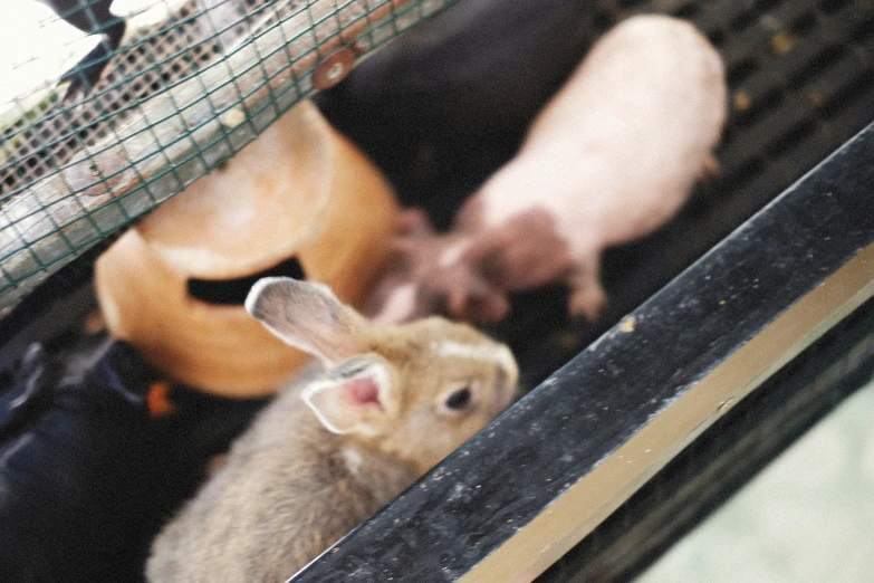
> Less than 30cm from the camera: is that where the pink animal is? True or false?
False
> nearer the camera? pixel <654, 169> or pixel <57, 200>
Reply in plain English.
Between pixel <57, 200> and pixel <654, 169>, the nearer to the camera turns out to be pixel <57, 200>.
> Who is nearer to the camera, pixel <115, 484> or pixel <661, 344>? Reply in plain English.
In the comparison between pixel <115, 484> and pixel <661, 344>, the closer to the camera is pixel <661, 344>.
> Tell me how far it is between the pink animal at <573, 180> and pixel <57, 200>. In centimetres, please. Reply in plain English.
Taking depth into account, the pink animal at <573, 180> and pixel <57, 200> are 27.8cm apart.
